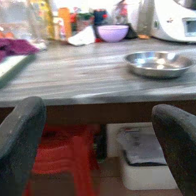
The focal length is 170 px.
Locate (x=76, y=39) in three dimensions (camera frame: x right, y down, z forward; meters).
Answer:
(-0.101, -0.269, 0.754)

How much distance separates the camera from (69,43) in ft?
2.47

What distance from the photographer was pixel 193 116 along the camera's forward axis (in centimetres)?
7.8

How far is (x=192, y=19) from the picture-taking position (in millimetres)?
674

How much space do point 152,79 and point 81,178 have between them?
48.5 cm

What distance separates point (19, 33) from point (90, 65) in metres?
0.52

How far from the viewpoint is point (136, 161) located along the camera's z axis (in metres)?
0.77

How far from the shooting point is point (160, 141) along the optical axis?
9.5 cm

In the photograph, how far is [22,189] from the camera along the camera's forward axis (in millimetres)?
70

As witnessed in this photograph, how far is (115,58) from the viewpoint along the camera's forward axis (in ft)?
1.74

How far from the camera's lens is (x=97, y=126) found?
38.97 inches

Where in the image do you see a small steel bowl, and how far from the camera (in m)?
(158, 63), 0.440 m

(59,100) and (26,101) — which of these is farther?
(59,100)

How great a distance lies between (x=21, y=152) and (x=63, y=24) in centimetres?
74.2

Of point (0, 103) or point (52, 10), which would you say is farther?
point (52, 10)

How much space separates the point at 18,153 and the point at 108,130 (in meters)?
0.92

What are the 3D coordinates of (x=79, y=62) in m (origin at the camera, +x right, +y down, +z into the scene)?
(-0.056, -0.108, 0.503)

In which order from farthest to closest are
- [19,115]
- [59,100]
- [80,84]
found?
[80,84], [59,100], [19,115]
